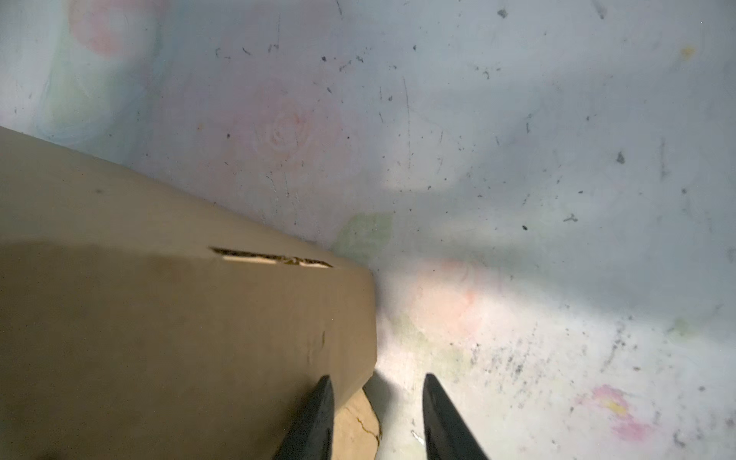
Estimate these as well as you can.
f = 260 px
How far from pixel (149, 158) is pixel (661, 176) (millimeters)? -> 366
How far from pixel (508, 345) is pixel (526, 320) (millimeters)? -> 16
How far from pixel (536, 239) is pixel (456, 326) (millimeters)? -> 62
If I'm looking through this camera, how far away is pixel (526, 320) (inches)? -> 5.5
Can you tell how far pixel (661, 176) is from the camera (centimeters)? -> 11.9
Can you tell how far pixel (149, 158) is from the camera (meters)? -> 0.242
